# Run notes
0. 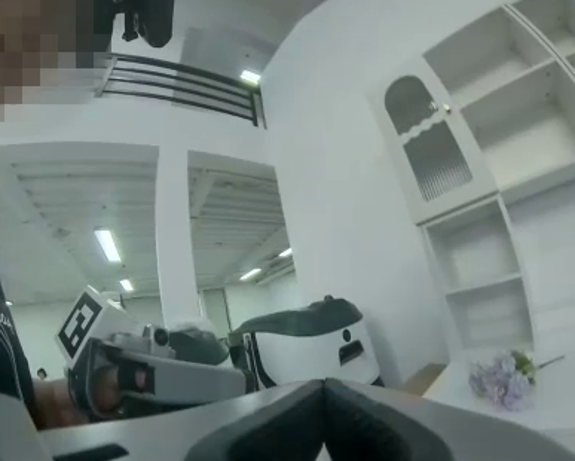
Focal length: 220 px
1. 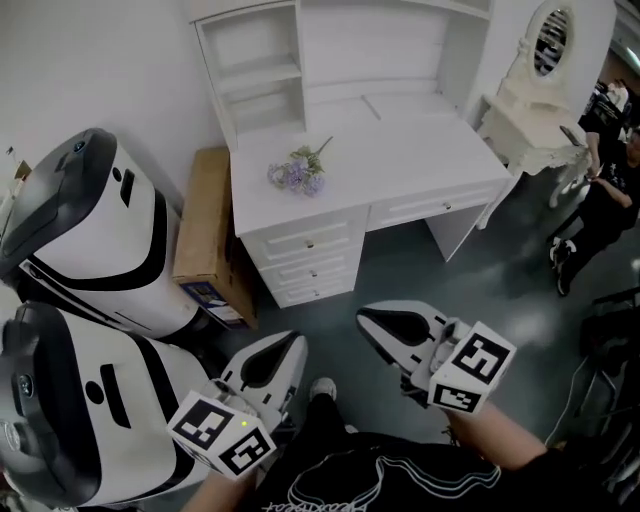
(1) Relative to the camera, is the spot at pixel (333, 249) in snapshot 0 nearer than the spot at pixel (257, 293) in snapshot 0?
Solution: yes
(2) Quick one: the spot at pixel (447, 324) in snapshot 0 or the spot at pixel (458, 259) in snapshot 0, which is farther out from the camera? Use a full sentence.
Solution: Looking at the spot at pixel (458, 259) in snapshot 0 and the spot at pixel (447, 324) in snapshot 0, the one further back is the spot at pixel (458, 259) in snapshot 0.
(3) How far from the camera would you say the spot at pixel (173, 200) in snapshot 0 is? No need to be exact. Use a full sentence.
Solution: The depth of the spot at pixel (173, 200) in snapshot 0 is 1470mm.
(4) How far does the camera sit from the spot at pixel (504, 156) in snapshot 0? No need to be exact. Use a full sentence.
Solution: The distance between the camera and the spot at pixel (504, 156) in snapshot 0 comes out to 632mm.
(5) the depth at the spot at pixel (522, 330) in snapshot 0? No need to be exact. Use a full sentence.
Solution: The depth of the spot at pixel (522, 330) in snapshot 0 is 492mm.
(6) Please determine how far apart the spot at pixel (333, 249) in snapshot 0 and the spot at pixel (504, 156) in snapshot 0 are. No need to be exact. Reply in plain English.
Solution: Straight-line distance, the spot at pixel (333, 249) in snapshot 0 to the spot at pixel (504, 156) in snapshot 0: 1034mm.
